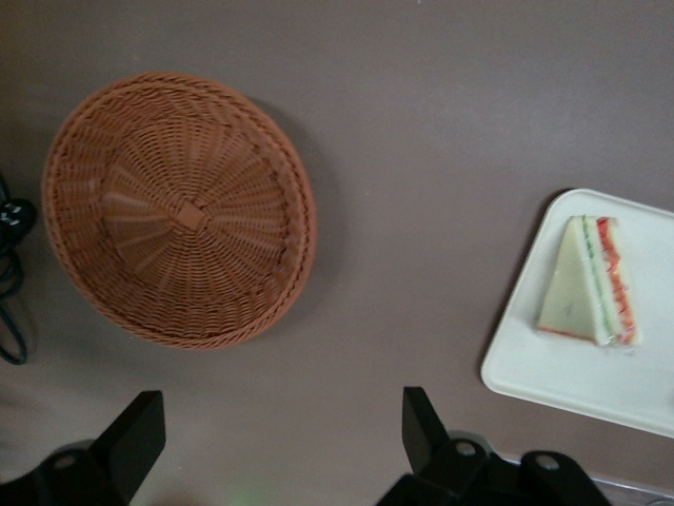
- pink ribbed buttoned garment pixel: no pink ribbed buttoned garment in this image
